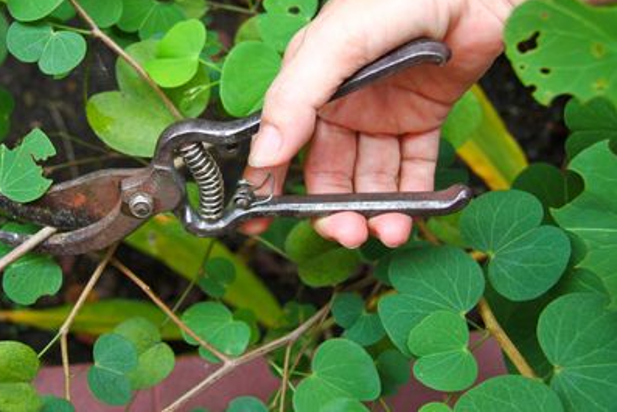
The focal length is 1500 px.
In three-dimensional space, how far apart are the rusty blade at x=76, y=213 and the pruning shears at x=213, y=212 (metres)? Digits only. 0.063
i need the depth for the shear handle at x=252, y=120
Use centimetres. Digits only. 62.3
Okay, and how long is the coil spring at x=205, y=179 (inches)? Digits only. 1.3
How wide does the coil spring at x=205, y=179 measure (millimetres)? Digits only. 11
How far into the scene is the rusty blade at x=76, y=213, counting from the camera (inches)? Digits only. 25.9
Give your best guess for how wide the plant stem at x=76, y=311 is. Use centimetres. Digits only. 0.3
